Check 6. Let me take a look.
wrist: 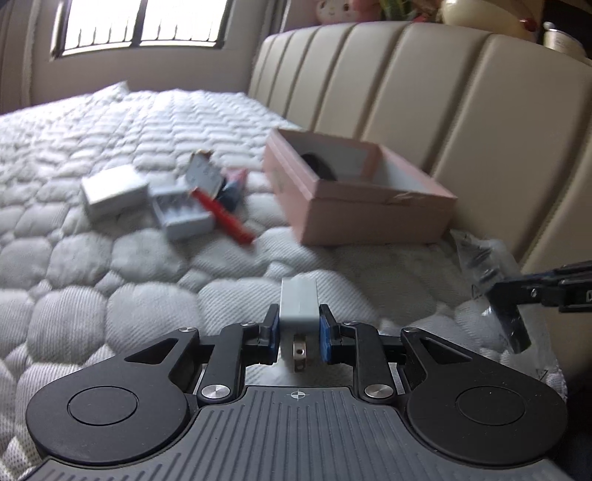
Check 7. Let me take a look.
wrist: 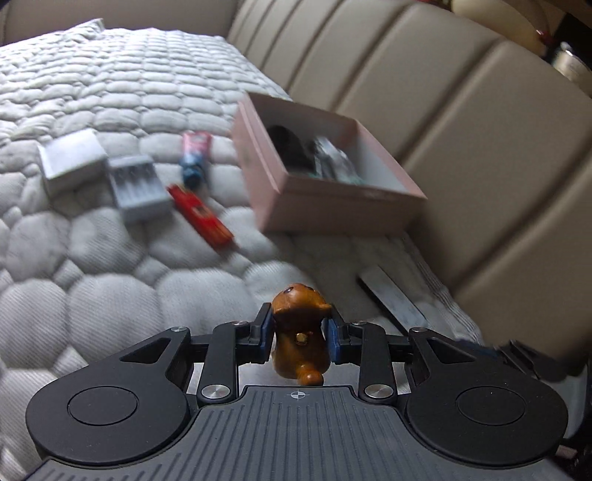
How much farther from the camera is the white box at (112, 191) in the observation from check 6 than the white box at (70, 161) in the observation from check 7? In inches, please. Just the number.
1.8

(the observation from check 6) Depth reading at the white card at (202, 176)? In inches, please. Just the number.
12.0

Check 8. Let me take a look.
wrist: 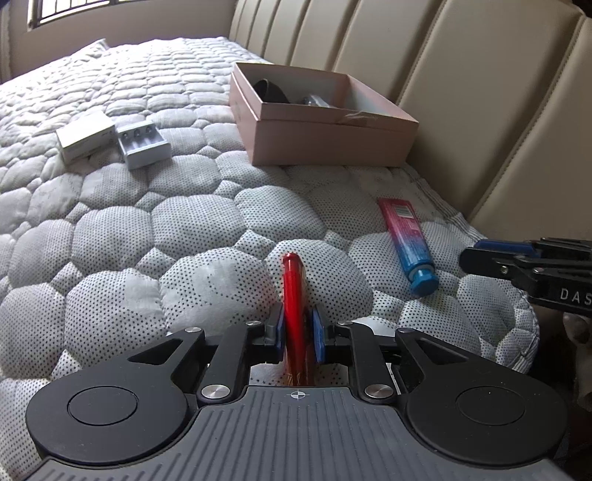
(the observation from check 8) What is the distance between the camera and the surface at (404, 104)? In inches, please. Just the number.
13.4

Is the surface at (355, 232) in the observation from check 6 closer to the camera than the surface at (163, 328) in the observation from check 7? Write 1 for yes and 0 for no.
0

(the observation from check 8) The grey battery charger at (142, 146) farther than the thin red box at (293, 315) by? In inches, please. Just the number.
4.1

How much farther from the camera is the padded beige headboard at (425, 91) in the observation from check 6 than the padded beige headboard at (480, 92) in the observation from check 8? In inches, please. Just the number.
4.9

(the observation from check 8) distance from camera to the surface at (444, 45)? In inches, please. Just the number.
10.0

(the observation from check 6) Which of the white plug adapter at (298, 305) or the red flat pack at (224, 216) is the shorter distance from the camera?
white plug adapter

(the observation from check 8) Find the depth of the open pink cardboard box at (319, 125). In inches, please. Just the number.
10.1

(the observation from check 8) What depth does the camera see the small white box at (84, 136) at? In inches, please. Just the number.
8.6

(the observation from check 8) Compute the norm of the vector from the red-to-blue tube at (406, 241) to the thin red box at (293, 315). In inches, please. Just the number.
5.3

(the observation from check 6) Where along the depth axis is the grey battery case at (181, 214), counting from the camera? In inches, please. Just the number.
9.6

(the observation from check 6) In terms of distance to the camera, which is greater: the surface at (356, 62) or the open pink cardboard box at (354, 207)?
surface at (356, 62)

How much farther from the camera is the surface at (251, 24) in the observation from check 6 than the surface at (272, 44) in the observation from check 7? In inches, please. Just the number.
36.8

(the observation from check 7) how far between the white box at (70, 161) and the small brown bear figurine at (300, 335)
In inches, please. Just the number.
10.0

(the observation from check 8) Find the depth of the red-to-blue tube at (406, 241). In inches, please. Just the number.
8.7

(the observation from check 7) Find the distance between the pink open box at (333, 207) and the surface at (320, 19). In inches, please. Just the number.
21.1

